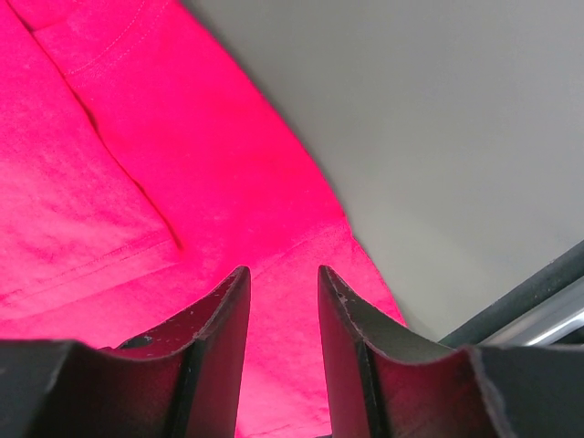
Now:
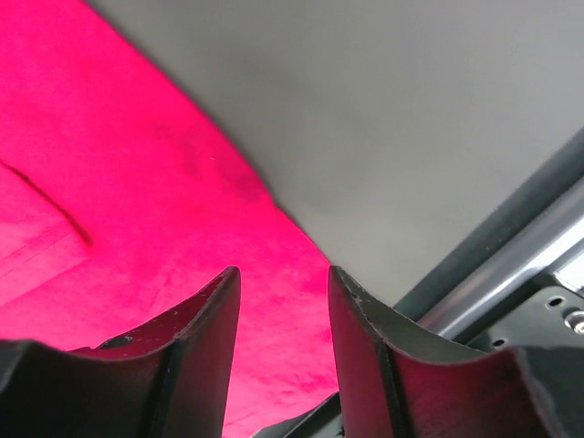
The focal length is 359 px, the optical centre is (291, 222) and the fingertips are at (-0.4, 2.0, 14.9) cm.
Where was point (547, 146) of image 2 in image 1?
out of view
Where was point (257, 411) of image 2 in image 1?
[293, 423]
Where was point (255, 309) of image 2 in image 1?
[313, 327]
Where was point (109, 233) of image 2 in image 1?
[200, 243]
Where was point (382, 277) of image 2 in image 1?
[435, 311]
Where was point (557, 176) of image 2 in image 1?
out of view
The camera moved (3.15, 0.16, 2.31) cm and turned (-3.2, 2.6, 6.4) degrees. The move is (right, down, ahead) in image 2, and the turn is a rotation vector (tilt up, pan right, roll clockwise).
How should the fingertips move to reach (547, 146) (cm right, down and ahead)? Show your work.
In image 1: out of view, so can't triangulate
Estimated depth: about 15.5 cm
Right of the camera = (x - centre x) * depth / focal length = (547 - 291) * 15.5 / 359 = 11.1 cm
Down from the camera = (y - centre y) * depth / focal length = (146 - 222) * 15.5 / 359 = -3.3 cm
Offset = (right, down, depth) - fingertips = (11.1, -3.3, 15.5) - (-0.4, 2.0, 14.9) = (11.5, -5.3, 0.6) cm
If I closed now, would that point be between the fingertips? no
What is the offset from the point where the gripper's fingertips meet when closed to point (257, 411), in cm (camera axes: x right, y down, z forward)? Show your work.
In image 1: (293, 423)
Lens distortion: small
Corrected for the turn = (293, 423) rotated by (3.2, -2.6, -6.4) degrees = (298, 397)
Shift in x = 298 - 257 = 41 px
Pixels from centre = 298 - 291 = 7 px
Depth = (focal length * move right - pixels from centre * move ahead) / shift = (359 * 3.15 - 7 * 2.31) / 41 = (1130.85 - 16.17) / 41 = 1114.68 / 41 = 27.2 cm
Right of the camera = (x - centre x) * depth / focal length = (257 - 291) * 27.2 / 359 = -2.6 cm
Down from the camera = (y - centre y) * depth / focal length = (411 - 222) * 27.2 / 359 = 14.3 cm
Offset = (right, down, depth) - fingertips = (-2.6, 14.3, 27.2) - (-0.4, 2.0, 14.9) = (-2.2, 12.3, 12.3) cm
If I closed now, would that point be between the fingertips? no
